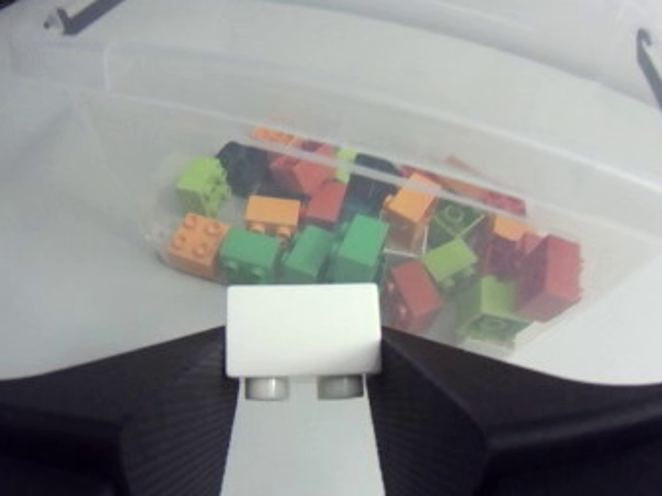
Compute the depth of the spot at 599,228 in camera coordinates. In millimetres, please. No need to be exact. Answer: Approximately 129 mm.
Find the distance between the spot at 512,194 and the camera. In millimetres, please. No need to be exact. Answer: Approximately 113 mm.
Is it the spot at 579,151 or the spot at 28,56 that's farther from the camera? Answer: The spot at 28,56.
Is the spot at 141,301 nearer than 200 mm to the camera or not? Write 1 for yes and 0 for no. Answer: 0
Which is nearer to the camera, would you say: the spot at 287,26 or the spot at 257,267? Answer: The spot at 257,267.
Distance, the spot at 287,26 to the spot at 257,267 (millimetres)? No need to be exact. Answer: Approximately 163 mm.
